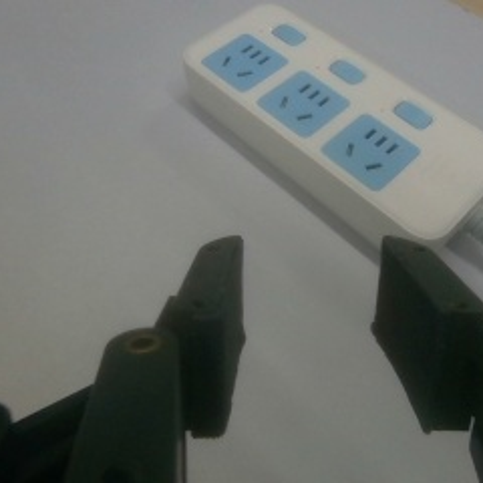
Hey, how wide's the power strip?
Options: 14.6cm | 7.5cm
7.5cm

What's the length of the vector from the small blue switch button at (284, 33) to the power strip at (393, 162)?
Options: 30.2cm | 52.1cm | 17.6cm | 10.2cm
10.2cm

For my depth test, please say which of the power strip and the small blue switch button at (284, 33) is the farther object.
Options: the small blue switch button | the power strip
the small blue switch button

